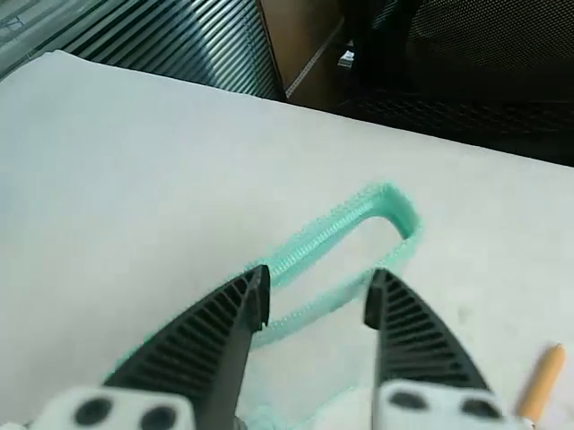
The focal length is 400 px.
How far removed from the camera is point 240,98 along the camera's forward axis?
53.1 centimetres

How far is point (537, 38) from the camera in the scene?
0.515 m

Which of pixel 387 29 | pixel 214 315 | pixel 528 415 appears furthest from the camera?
pixel 387 29

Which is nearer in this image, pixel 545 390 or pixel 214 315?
pixel 214 315

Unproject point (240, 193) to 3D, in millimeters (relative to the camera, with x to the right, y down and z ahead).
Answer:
(-60, -23, 436)

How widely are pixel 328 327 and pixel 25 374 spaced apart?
25.9 cm

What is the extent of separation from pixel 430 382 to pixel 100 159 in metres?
0.498

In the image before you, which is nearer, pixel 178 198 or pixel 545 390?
pixel 545 390

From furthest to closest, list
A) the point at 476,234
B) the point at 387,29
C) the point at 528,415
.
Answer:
the point at 387,29
the point at 476,234
the point at 528,415

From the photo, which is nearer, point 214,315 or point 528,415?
point 214,315

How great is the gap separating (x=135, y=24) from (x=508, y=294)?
2.759ft

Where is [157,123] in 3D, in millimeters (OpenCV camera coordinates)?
(-177, -118, 519)

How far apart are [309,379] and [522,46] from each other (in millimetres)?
498

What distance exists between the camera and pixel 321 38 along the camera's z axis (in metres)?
1.295

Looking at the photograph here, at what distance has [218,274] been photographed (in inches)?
14.95

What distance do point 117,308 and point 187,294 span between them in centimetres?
6.4

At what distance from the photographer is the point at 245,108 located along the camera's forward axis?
1.697 ft

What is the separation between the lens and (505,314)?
32.9 centimetres

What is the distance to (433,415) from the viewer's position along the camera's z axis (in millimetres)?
71

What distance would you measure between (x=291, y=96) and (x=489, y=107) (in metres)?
0.704

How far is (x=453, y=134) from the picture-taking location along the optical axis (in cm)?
67.3

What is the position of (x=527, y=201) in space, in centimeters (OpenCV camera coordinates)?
(22.3, -1.4, 39.1)

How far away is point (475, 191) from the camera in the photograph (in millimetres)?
404
